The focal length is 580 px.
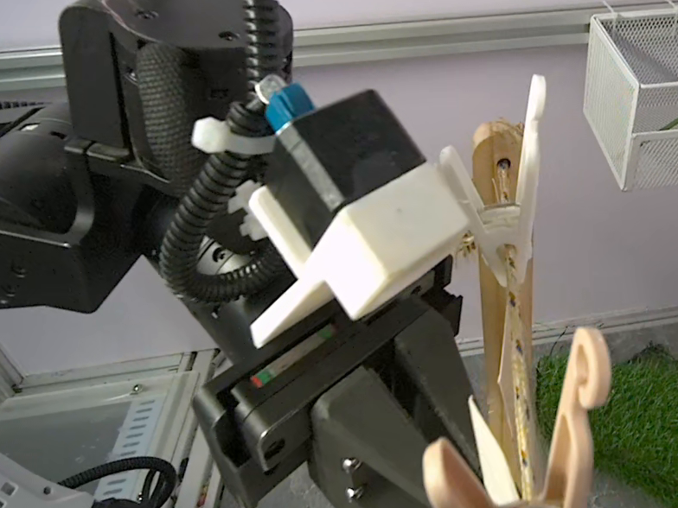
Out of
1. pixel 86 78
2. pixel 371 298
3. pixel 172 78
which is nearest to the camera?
pixel 371 298

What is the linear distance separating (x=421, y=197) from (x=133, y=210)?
15.7 cm

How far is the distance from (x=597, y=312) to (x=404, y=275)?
710 millimetres

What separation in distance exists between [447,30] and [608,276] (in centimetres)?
37.9

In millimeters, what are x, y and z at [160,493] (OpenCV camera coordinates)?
(-155, 212, 643)

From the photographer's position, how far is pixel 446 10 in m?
0.57

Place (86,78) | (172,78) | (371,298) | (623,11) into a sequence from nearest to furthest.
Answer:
(371,298) → (172,78) → (86,78) → (623,11)

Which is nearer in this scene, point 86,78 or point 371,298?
point 371,298

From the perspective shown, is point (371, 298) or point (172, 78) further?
point (172, 78)

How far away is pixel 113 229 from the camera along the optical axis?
26.8cm

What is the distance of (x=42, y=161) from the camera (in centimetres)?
26.4

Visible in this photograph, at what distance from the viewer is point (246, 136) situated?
17.3cm

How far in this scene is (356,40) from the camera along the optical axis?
0.57 m

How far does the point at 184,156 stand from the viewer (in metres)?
0.22

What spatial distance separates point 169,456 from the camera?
0.74 m

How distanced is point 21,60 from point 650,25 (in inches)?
23.58

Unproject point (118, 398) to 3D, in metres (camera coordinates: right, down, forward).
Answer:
(-0.246, 0.161, 0.825)

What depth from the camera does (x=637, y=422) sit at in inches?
21.62

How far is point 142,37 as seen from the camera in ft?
0.69

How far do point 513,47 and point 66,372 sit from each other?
67.8 cm

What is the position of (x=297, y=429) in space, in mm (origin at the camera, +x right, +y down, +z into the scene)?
(-9, 50, 192)

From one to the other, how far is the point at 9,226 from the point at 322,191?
0.16 m
